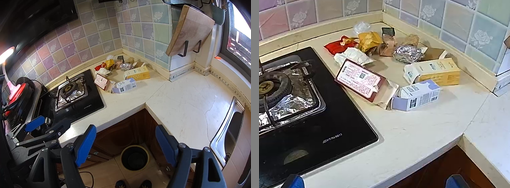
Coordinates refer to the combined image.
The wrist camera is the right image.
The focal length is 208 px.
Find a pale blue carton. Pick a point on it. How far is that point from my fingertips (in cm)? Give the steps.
Where the fingertips would meet: pixel (372, 175), depth ≈ 13.1 cm
Pale blue carton: pixel (417, 96), depth ≈ 40.6 cm
Forward = object depth − fingertip depth = 40.6 − 13.1 = 27.5 cm
Right of the fingertips ≈ 8.9 cm
Down from the fingertips ≈ -8.6 cm
Straight-line distance = √(forward² + right² + down²) = √(27.5² + 8.9² + (-8.6)²) = 30.2 cm
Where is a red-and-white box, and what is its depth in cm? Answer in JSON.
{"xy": [360, 78], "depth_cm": 43.1}
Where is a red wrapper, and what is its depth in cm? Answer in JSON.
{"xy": [337, 46], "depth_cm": 58.2}
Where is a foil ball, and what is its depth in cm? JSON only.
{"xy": [407, 53], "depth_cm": 49.7}
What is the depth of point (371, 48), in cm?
53.1
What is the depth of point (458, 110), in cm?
42.8
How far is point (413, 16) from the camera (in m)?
0.620
